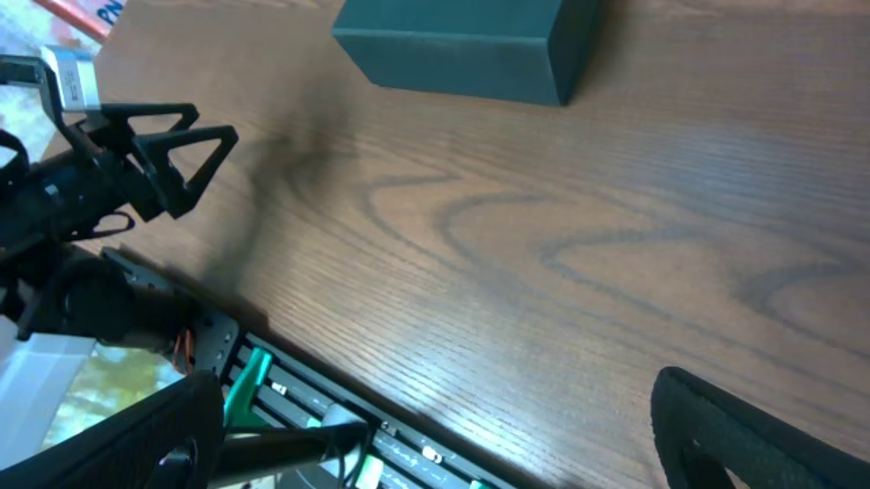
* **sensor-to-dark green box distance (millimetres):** 316
